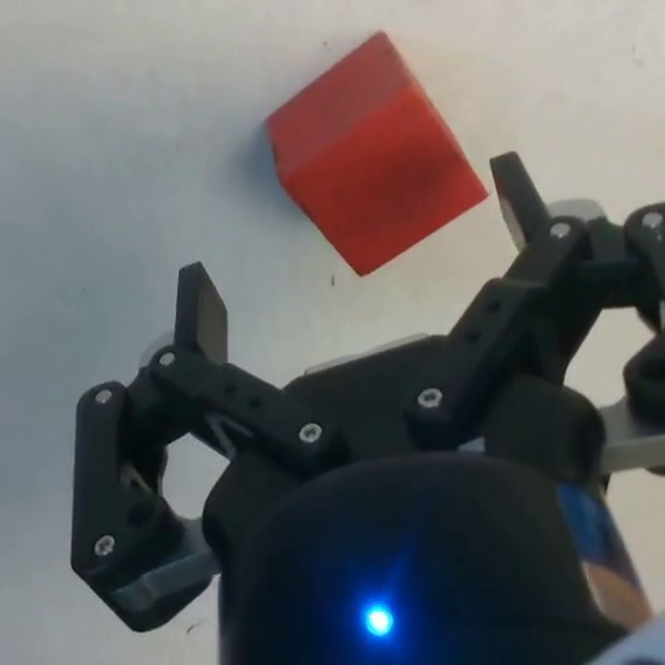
How wide is the cube from the gripper's point of view?
5.0 cm.
What's the z-distance of the cube from the camera?
25.5 cm.
